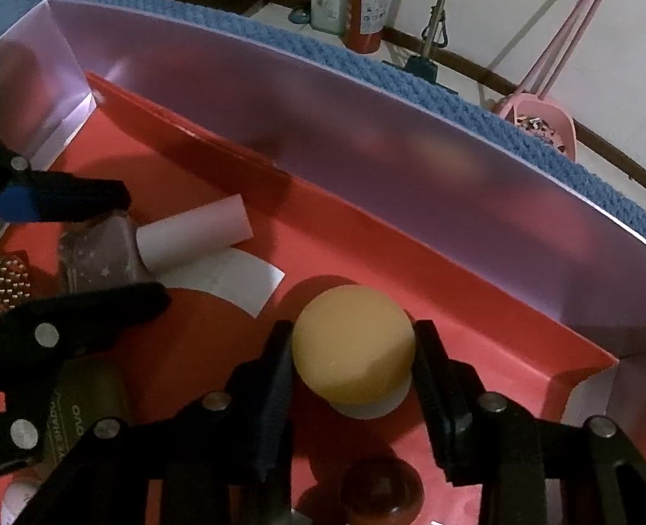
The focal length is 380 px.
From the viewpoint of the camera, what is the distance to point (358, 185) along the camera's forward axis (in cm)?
11.4

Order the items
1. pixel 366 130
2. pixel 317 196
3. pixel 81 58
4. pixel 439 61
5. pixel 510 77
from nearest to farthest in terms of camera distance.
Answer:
pixel 366 130, pixel 317 196, pixel 81 58, pixel 510 77, pixel 439 61

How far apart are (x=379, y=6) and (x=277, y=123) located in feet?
3.775

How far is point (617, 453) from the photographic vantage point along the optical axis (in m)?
0.051

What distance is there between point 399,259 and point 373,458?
0.064m

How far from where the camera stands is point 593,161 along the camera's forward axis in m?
1.025

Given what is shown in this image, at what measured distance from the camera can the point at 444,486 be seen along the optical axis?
0.363 ft

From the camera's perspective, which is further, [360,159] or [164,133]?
[164,133]

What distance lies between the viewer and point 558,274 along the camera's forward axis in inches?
3.80

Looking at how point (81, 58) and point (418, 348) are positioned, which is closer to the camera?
point (418, 348)

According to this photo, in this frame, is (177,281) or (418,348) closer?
(418,348)

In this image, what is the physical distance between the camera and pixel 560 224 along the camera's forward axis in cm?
8.2

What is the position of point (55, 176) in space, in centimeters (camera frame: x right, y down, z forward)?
(-9.7, -2.8, 10.8)

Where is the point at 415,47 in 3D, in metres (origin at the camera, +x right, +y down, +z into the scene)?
(0.311, -0.741, 1.125)

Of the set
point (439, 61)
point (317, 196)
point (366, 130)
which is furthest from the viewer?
point (439, 61)

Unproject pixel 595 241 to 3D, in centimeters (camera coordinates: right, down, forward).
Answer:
(7.0, -0.4, 7.9)

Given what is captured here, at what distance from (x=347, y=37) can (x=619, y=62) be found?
35.07 inches

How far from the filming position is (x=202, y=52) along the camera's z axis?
0.101 m

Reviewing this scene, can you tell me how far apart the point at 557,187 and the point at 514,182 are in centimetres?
1.1

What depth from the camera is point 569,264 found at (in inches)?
3.57

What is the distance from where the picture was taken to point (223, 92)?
0.365 feet

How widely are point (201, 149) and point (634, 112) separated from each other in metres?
1.292
